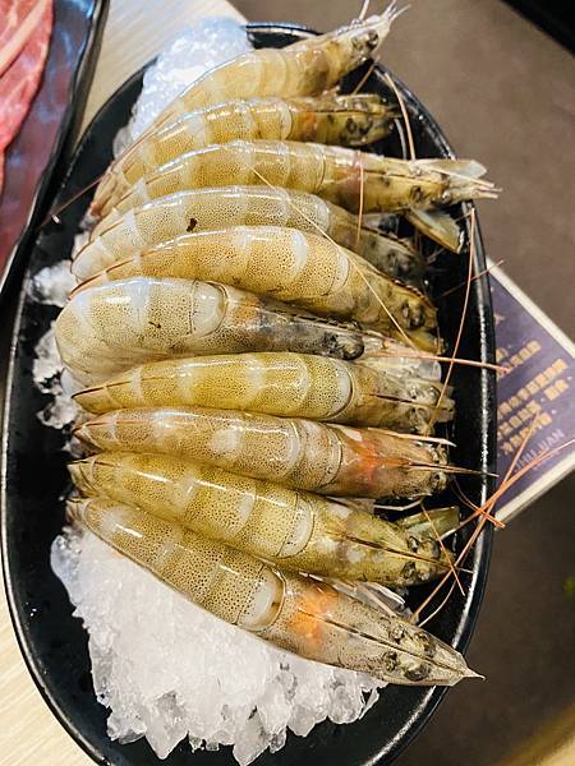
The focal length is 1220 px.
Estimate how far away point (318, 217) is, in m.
0.395
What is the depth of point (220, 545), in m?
0.366
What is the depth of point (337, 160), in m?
0.408
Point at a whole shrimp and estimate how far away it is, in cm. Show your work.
Position in the image: (275, 601)
Opposite edges: (68, 510), (474, 674)
Size in pixels = sqrt((474 - 68)^2 + (674 - 510)^2) = 438 px
True size ≈ 13.0 cm
Distance from the camera = focal length * true size / size in pixels = 1220 * 13.0 / 438 = 36.2 cm
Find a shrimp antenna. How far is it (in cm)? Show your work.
Position in the image: (460, 323)
Opposite edges: (429, 428), (473, 208)
Size in pixels = sqrt((473 - 429)^2 + (428 - 208)^2) = 224 px
True size ≈ 7.3 cm
Distance from the camera = focal length * true size / size in pixels = 1220 * 7.3 / 224 = 39.8 cm
